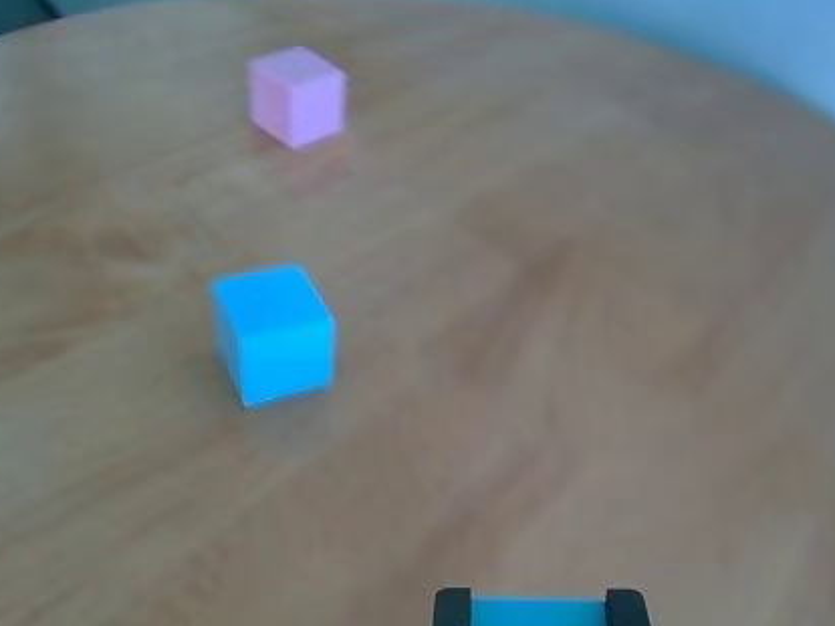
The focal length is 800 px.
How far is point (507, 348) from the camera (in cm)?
30.1
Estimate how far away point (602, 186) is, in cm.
39.2
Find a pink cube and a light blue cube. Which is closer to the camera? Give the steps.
Pink cube: at (295, 87), depth: about 34.4 cm
Light blue cube: at (273, 320), depth: about 24.6 cm
Comparison: 24.6 < 34.4
Closer to the camera: light blue cube
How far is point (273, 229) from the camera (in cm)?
32.5
